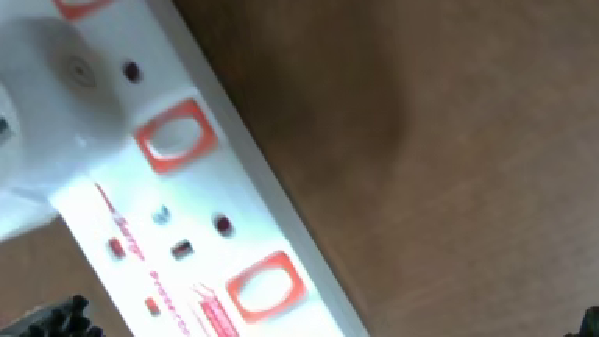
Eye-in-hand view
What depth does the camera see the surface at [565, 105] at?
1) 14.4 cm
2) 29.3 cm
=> 1) 14.4 cm
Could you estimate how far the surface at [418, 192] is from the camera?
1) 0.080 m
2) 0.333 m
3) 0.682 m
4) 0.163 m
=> 4) 0.163 m
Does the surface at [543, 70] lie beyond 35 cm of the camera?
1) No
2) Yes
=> 1) No
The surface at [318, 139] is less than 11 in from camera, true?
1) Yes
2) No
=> 1) Yes
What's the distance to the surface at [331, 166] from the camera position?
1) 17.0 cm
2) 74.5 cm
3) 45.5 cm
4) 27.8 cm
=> 1) 17.0 cm
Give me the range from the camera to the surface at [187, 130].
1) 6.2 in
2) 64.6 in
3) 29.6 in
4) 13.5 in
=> 1) 6.2 in
